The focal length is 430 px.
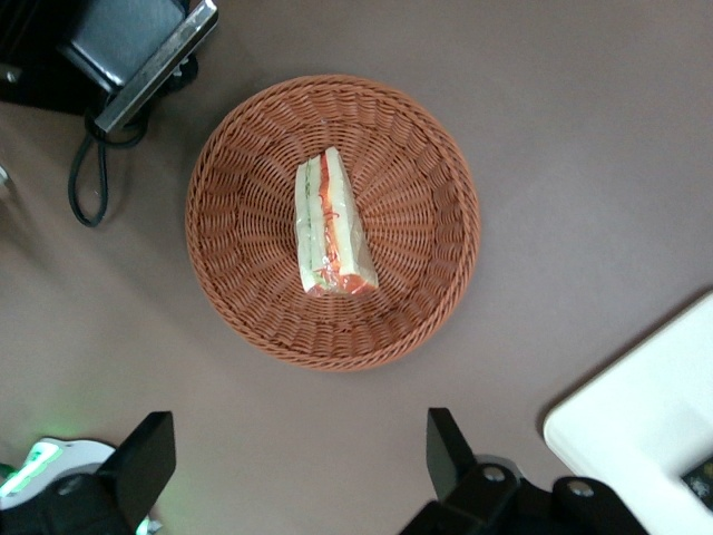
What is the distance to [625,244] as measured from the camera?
1.482 ft

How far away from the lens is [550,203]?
45.0 cm

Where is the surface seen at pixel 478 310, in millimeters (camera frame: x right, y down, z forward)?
(133, 42, 484)

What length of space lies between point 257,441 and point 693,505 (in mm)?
528

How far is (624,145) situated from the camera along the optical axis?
431 mm

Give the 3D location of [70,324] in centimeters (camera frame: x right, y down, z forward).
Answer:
(-36.5, 6.5, 54.2)

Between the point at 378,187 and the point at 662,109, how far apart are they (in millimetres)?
288

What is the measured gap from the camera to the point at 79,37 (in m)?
0.401

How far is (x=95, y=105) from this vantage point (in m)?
0.446

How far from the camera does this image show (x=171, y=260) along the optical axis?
0.509 meters

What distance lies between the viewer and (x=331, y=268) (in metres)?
0.358

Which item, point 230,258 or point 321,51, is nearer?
point 321,51

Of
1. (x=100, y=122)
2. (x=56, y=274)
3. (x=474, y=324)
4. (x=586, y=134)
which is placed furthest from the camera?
(x=56, y=274)

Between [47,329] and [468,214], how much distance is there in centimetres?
53.4

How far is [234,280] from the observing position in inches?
18.75

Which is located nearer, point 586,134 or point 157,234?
point 586,134

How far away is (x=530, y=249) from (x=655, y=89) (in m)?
0.190
